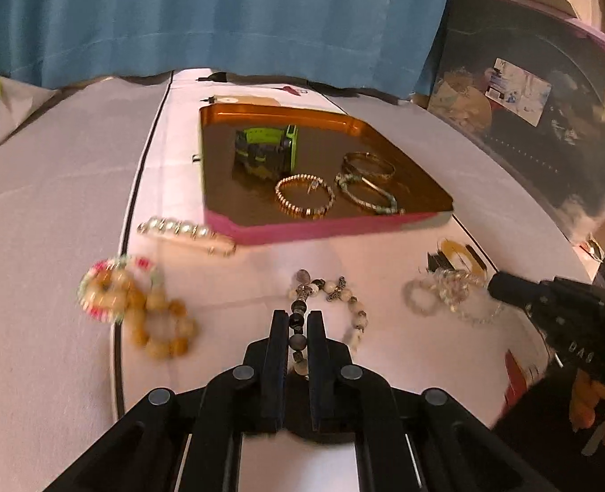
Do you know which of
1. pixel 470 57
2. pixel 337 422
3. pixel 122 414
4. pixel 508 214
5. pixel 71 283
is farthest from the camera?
pixel 470 57

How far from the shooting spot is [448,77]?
0.573m

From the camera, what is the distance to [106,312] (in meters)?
0.126

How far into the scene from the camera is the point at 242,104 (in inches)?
13.64

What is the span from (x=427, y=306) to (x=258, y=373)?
146 millimetres

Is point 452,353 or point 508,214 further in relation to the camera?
point 508,214

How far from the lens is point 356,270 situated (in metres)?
0.193

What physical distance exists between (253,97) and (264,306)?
0.417 metres

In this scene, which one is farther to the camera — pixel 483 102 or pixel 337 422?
pixel 483 102

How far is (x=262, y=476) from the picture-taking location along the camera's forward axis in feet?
0.299

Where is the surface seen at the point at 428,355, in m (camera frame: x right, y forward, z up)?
(0.081, 0.154, -0.070)

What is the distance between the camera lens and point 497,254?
253 millimetres

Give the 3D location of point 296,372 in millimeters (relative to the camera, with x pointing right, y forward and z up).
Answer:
(-3, 129, -64)

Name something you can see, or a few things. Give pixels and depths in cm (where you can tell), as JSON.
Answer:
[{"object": "amber bead bracelet", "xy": [157, 318]}, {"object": "shallow tray", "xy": [327, 229], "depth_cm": 20.3}, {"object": "green watch", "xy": [267, 149], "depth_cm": 24.2}, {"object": "pearl bracelet", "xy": [186, 233]}, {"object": "pink-green bead ring", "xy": [118, 283]}, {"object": "black-and-white bead bracelet", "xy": [347, 297]}]

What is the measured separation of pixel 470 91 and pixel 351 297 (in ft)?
2.223

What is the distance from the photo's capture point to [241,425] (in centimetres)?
6.7

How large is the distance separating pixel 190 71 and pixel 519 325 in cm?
70.9

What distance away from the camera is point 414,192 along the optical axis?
0.293 metres
